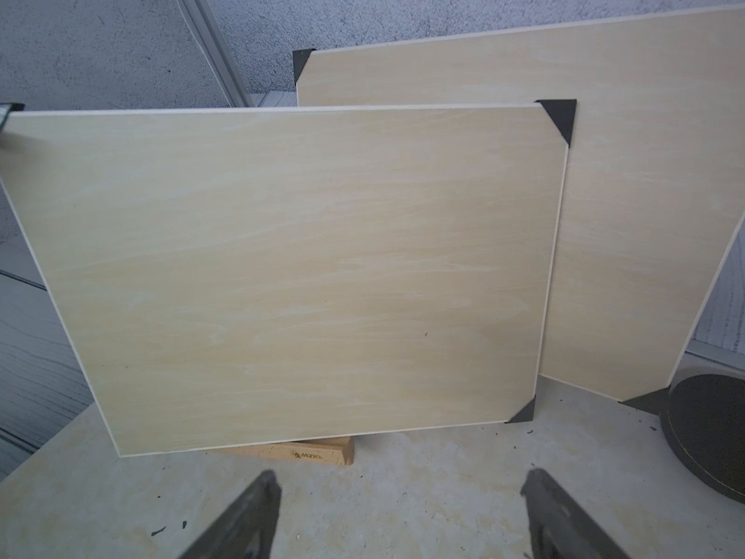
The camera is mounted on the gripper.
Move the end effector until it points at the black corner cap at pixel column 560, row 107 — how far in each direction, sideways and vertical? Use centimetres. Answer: Right 11.3cm; up 10.0cm.
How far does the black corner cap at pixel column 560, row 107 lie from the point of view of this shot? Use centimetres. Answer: 23.2cm.
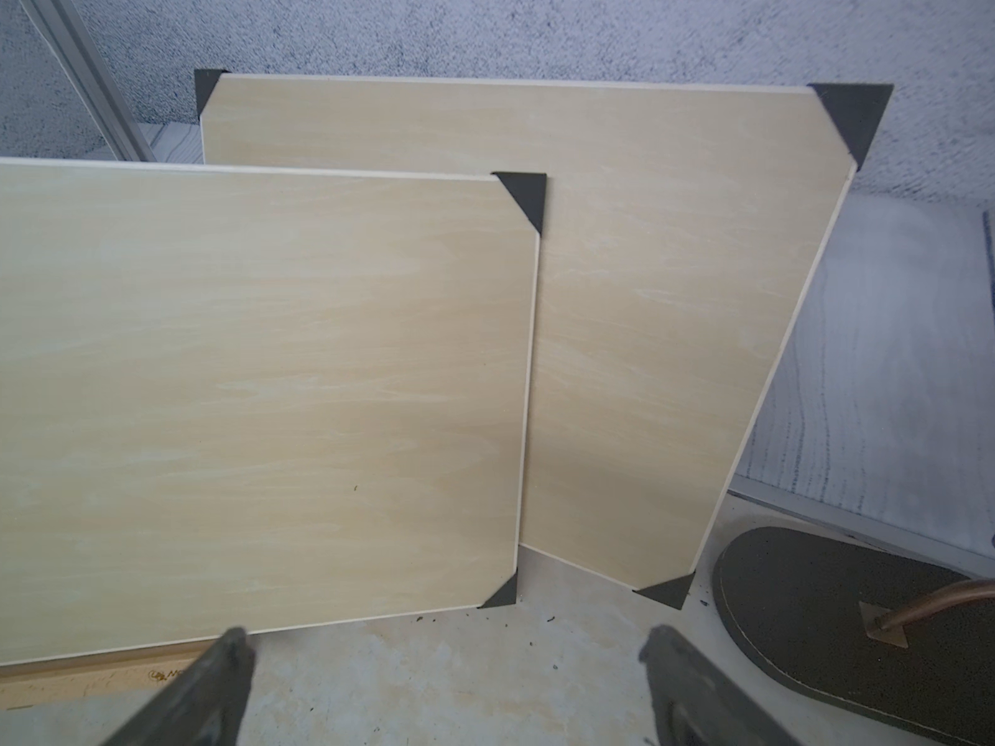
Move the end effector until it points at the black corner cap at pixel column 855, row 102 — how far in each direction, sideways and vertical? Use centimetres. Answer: Right 17.8cm; up 11.4cm.
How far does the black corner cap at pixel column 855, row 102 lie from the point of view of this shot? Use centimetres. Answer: 18.7cm.
